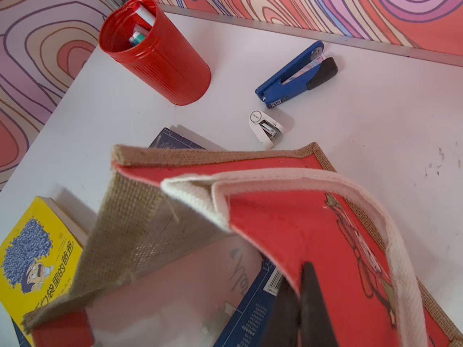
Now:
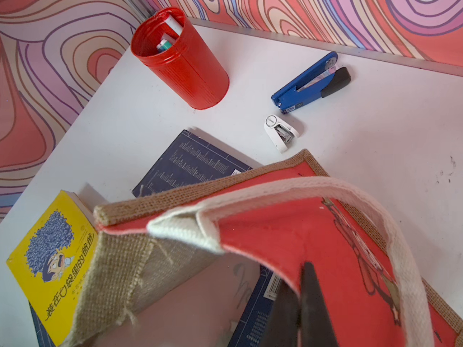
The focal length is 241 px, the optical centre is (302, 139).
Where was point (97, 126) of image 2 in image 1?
[72, 126]
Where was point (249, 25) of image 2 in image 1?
[230, 13]
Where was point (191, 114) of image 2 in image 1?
[171, 111]
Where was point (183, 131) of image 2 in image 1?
[164, 129]
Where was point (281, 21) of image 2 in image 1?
[264, 8]
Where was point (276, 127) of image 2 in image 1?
[261, 122]
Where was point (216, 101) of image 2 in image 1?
[198, 96]
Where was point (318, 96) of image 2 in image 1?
[305, 88]
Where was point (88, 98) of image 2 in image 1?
[60, 95]
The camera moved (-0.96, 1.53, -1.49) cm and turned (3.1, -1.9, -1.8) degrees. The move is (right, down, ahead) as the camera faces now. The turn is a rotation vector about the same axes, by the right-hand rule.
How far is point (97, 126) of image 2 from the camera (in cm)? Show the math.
Match in image 1: (72, 126)
Lens distortion: small
Without the rotation = (72, 126) rotated by (-3.1, 1.9, 1.8) degrees = (88, 132)
Shift in x = 88 − 97 = -9 px, too small to triangulate
Depth ≈ 56.8 cm
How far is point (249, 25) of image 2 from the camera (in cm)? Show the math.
Match in image 1: (230, 13)
Lens distortion: small, but non-square pixels can throw off triangulation
Depth ≈ 61.6 cm
